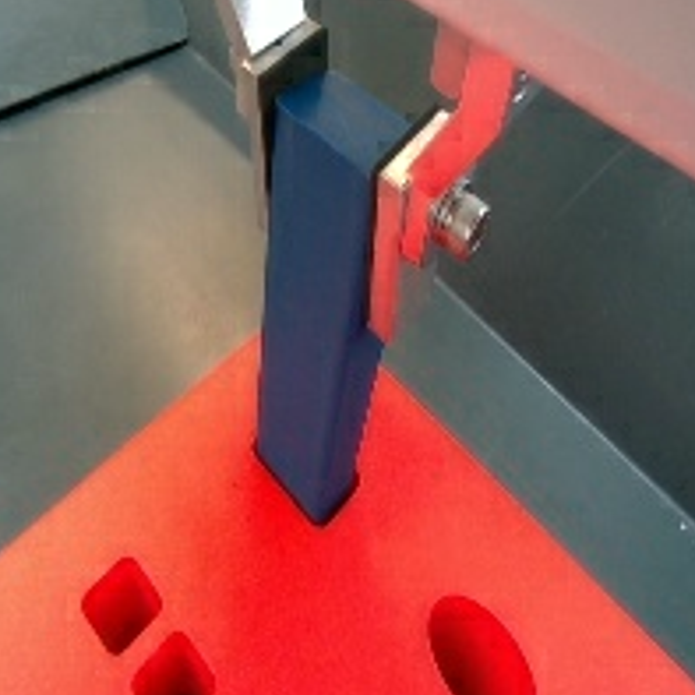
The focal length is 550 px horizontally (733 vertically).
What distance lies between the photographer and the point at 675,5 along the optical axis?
0.063 meters

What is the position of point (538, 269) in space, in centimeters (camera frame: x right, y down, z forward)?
(10.2, -3.1, 30.3)

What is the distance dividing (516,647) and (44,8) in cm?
39.5

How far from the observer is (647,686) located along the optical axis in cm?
17.8

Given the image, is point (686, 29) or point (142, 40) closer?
point (686, 29)

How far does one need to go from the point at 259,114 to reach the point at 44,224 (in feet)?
0.752

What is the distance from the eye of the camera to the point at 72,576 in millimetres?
159

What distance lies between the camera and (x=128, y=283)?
0.290 metres

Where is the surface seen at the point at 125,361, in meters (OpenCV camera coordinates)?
(-0.109, 0.005, 0.263)

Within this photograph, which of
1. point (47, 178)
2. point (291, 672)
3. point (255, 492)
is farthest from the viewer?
point (47, 178)

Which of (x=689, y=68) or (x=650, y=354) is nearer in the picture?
(x=689, y=68)

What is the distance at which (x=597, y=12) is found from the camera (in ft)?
0.224

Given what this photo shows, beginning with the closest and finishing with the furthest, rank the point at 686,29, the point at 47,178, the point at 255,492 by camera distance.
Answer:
the point at 686,29 < the point at 255,492 < the point at 47,178

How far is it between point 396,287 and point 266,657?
9.1 cm

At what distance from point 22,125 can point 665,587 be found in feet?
1.349

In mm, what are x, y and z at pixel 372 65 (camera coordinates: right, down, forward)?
(14, -129, 340)

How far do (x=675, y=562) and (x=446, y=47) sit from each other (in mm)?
238

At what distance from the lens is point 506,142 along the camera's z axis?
29.9 cm

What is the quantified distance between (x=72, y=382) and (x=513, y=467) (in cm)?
21.5

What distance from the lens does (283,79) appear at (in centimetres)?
12.9

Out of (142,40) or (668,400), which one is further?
(142,40)

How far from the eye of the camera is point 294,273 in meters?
0.144

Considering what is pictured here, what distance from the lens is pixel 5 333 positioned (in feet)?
0.847
